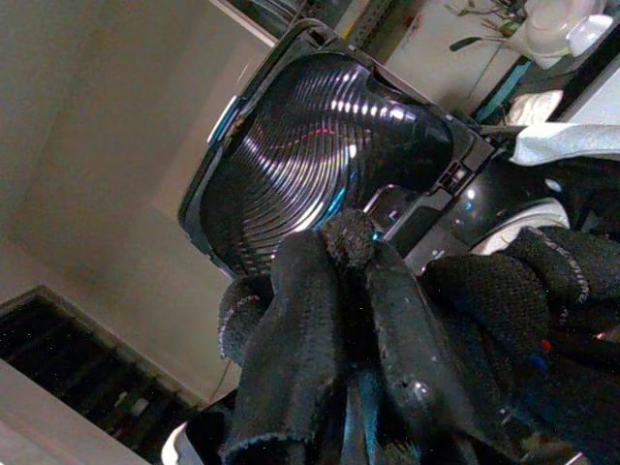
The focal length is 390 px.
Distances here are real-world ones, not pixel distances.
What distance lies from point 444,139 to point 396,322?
578 millimetres

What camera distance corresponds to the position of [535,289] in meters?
0.094

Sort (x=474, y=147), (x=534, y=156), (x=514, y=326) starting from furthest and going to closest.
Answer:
(x=474, y=147) > (x=534, y=156) > (x=514, y=326)

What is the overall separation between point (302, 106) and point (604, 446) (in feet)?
2.032

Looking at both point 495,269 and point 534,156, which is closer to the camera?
point 495,269

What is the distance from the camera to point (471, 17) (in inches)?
44.70

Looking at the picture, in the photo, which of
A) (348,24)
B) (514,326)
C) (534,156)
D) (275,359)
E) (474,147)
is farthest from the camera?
(348,24)

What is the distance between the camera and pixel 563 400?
0.098m

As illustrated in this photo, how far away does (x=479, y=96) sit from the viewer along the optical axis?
1.203 metres

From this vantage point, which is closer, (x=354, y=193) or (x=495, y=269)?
(x=495, y=269)

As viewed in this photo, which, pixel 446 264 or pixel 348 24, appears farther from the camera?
pixel 348 24

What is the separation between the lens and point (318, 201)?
671 mm

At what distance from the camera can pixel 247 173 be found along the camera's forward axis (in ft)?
2.310

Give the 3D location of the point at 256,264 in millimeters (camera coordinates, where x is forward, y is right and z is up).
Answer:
(724, -92, -68)

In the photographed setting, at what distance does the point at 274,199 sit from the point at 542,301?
2.026 ft

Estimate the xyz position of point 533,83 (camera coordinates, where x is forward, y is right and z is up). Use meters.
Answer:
(1.007, 0.587, 0.371)

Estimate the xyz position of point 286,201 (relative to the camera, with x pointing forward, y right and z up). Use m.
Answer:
(0.691, -0.035, 0.045)

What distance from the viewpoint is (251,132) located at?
0.690 meters

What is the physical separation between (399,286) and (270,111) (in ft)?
2.109

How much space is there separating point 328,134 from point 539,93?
594 mm

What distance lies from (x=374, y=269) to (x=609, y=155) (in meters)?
0.342

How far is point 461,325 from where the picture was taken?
94 mm

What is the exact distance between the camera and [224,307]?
0.115 m
